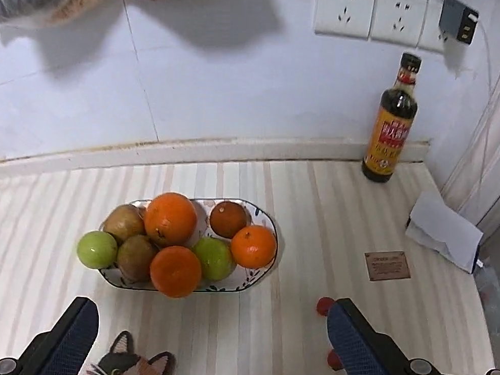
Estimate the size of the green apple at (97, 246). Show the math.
True size ≈ 5.5 cm
Edges: (94, 269), (100, 230)
Size in the image = √((100 − 94)² + (269 − 230)²) = 39 px
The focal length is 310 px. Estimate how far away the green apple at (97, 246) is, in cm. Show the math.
Depth = focal length × true size ÷ size in the image = 310 × 5.5 ÷ 39 = 43.7 cm
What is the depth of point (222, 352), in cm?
38.3
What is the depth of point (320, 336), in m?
0.382
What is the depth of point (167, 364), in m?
0.378
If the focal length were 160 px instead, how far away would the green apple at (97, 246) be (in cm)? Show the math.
Depth = focal length × true size ÷ size in the image = 160 × 5.5 ÷ 39 = 22.6 cm
